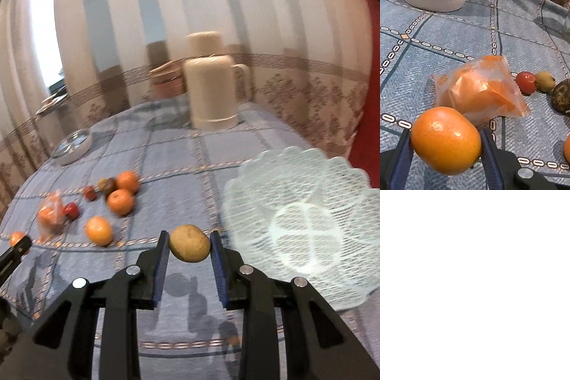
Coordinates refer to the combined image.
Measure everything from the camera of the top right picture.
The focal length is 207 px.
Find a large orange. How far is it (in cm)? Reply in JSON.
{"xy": [445, 140], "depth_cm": 9.7}
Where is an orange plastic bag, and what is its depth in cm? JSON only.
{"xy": [482, 91], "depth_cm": 16.2}
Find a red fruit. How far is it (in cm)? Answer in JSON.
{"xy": [525, 81], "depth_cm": 23.5}
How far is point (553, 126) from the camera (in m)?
0.207
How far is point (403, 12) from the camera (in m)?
0.343
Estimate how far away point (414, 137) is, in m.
0.104
